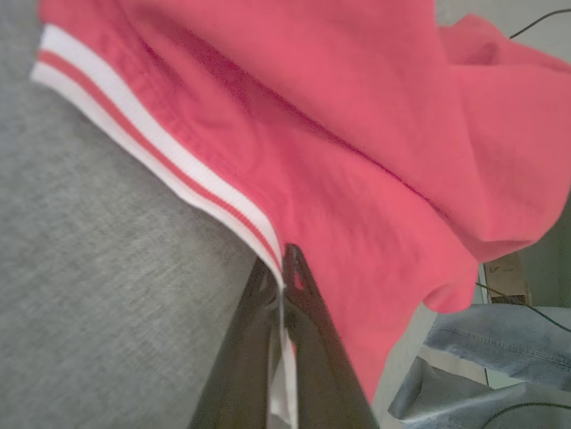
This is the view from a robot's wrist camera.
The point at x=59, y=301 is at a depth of 7cm.
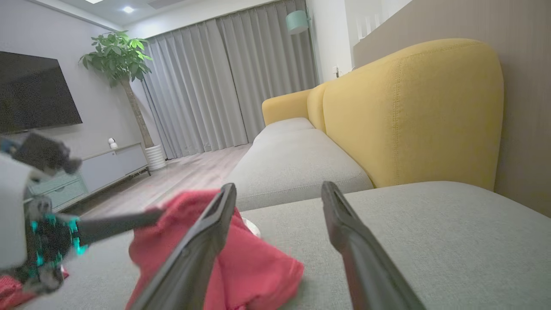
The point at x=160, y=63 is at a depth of 365cm.
